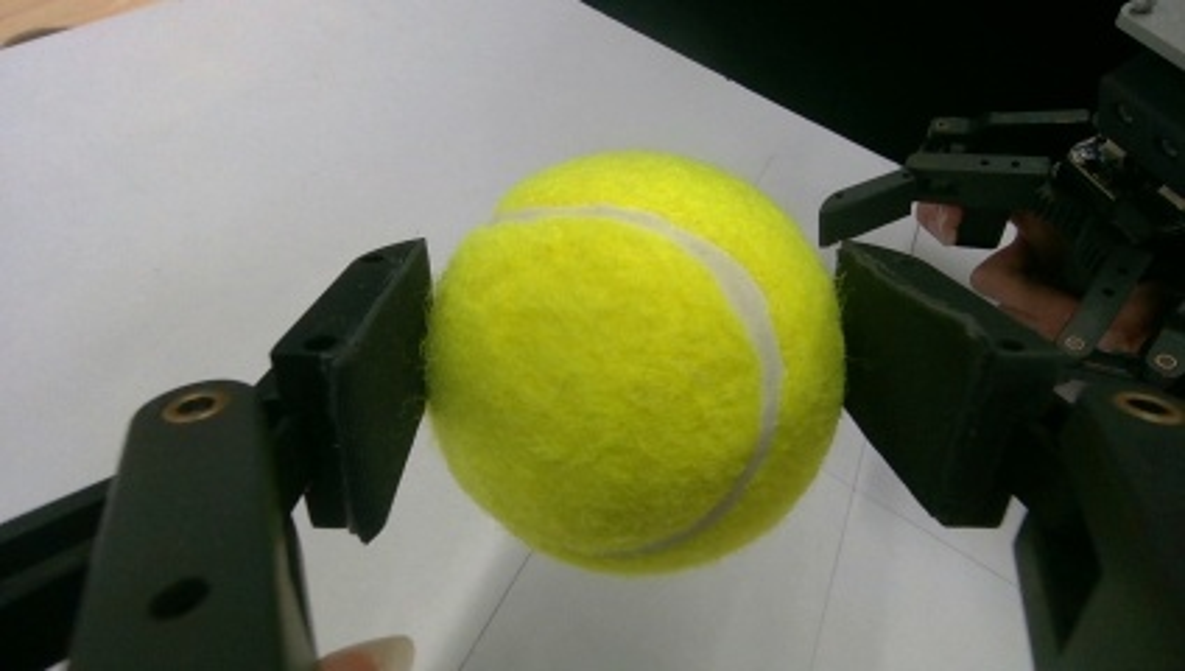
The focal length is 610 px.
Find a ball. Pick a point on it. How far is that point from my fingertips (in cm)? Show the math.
Where the fingertips would meet: at (618, 309), depth: about 10.8 cm
Ball: at (635, 356), depth: about 8.4 cm
Forward = object depth - fingertip depth = 8.4 - 10.8 = -2.4 cm
Right of the fingertips: about 0.1 cm
Down from the fingertips: about 0.7 cm
Distance = sqrt(forward^2 + right^2 + down^2) = sqrt((-2.4)^2 + 0.1^2 + 0.7^2) = 2.5 cm
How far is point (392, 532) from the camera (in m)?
0.180
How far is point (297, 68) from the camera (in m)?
0.299
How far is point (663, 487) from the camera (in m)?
0.087
